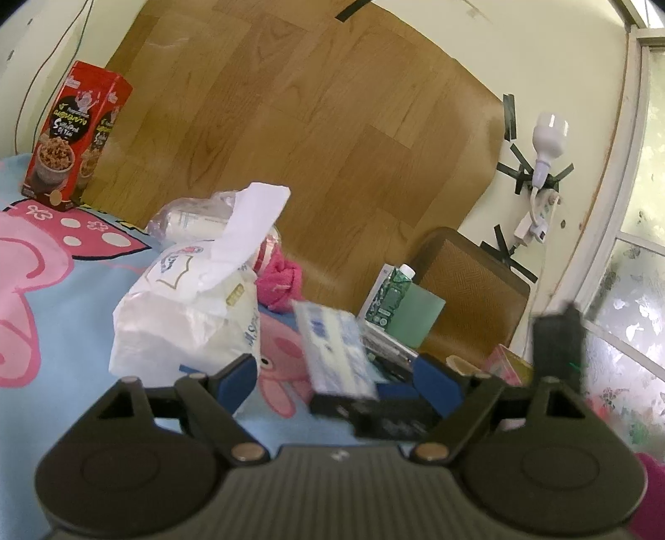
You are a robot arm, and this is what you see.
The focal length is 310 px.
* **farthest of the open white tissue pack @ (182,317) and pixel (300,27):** pixel (300,27)
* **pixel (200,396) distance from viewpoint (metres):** 0.079
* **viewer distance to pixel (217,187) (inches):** 18.9
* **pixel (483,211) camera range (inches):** 23.2
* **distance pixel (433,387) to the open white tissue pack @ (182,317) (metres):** 0.126
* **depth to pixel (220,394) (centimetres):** 9.5
